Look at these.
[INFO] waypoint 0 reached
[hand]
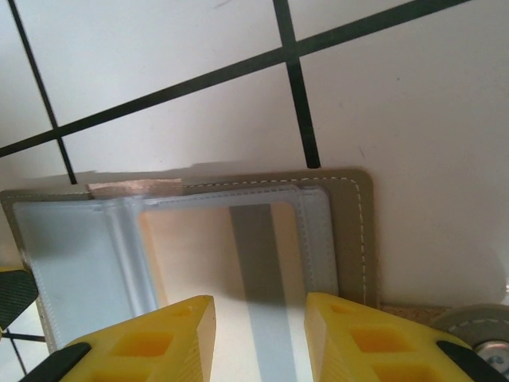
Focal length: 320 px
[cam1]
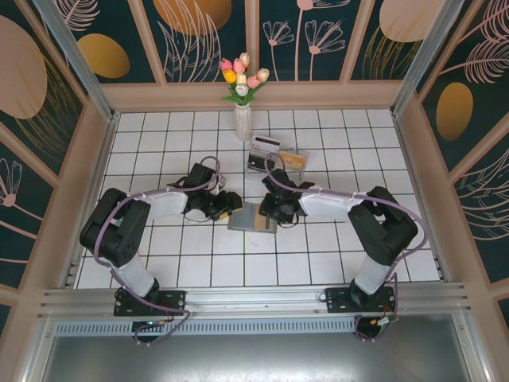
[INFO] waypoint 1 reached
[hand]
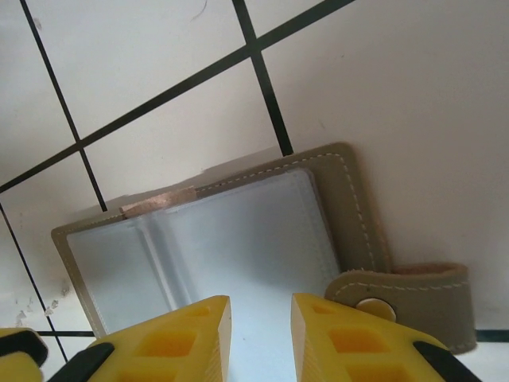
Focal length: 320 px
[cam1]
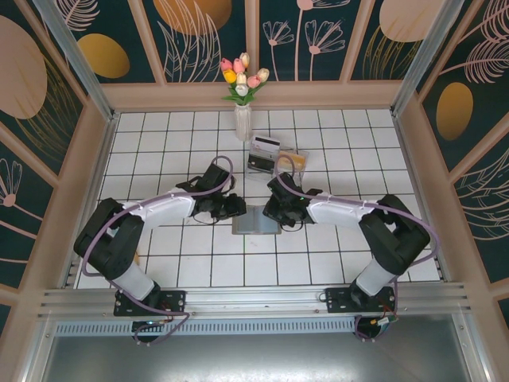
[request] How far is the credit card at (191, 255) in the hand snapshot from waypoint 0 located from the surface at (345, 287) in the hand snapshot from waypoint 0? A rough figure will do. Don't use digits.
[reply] Fifty-three millimetres.
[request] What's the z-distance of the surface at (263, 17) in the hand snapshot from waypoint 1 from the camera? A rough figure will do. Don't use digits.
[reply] Ninety-three millimetres.
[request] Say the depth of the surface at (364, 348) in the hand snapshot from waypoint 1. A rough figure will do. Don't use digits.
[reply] Seventy-one millimetres.
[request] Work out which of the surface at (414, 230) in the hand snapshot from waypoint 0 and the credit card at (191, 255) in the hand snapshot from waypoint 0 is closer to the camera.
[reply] The surface at (414, 230) in the hand snapshot from waypoint 0.
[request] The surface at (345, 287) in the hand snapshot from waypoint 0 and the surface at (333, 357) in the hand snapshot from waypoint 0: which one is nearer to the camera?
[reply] The surface at (333, 357) in the hand snapshot from waypoint 0.
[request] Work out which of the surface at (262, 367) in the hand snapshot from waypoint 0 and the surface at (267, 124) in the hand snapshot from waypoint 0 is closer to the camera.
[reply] The surface at (267, 124) in the hand snapshot from waypoint 0.
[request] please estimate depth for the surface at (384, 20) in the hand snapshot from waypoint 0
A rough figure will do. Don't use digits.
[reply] Seventy-three millimetres.
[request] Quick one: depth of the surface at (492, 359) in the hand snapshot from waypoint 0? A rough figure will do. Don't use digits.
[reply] Seventy-nine millimetres.
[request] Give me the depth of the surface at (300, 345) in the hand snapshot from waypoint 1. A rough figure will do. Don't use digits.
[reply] Seventy-six millimetres.
